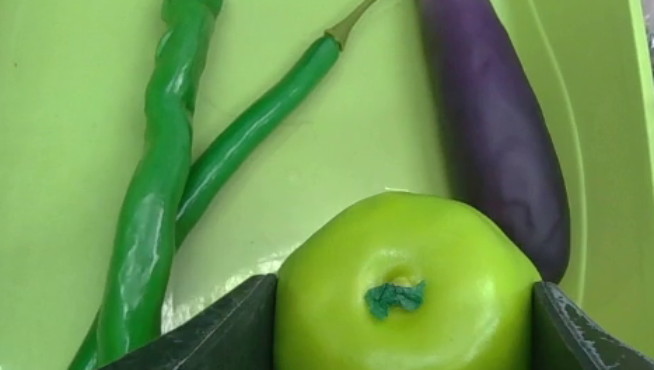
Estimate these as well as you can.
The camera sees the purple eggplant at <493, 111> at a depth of 0.266 m.
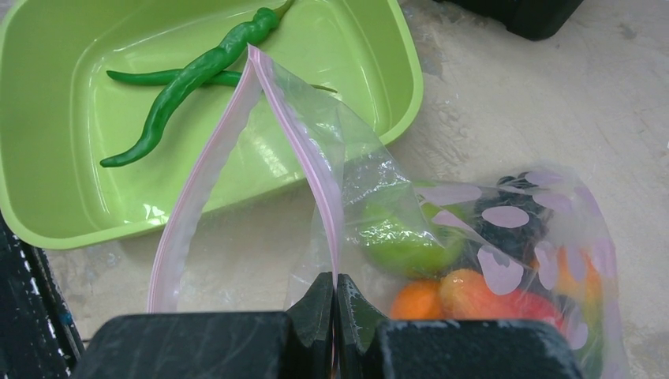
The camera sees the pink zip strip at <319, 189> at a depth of 0.134 m.
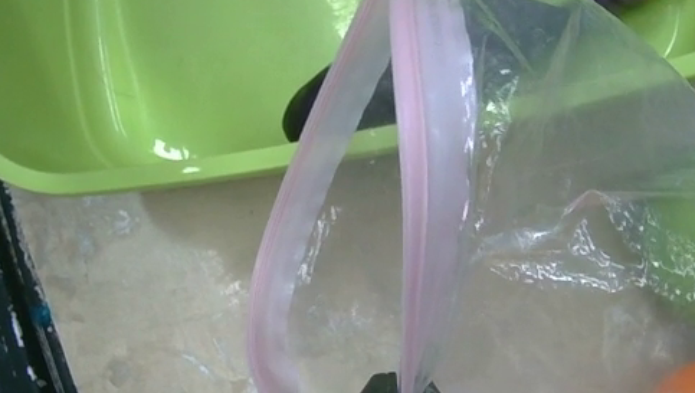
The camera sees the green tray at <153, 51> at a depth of 0.349 m.
